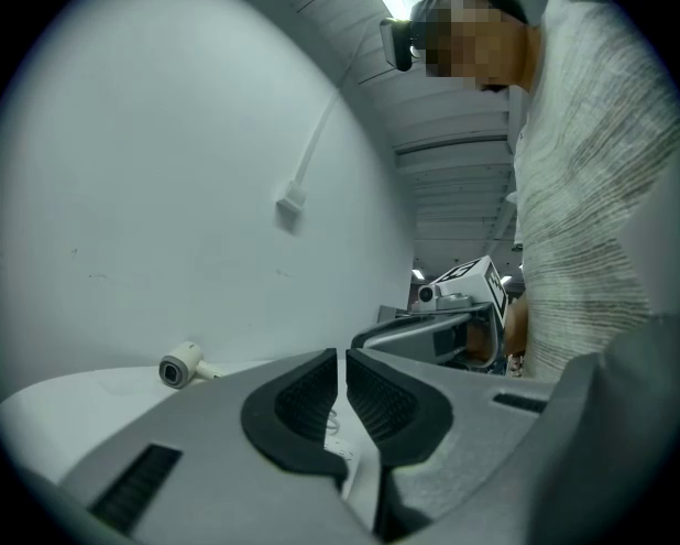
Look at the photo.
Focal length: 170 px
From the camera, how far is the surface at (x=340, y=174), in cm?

The camera is 78.6 cm from the surface at (x=340, y=174).

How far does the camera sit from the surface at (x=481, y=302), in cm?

Its depth is about 13.9 cm.

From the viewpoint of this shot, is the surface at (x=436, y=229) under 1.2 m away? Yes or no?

No

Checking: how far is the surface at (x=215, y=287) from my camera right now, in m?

Roughly 0.389 m from the viewpoint.

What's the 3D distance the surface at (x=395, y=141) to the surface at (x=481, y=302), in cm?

~183.1 cm

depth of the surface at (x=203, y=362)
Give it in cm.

The depth is 30.3 cm.

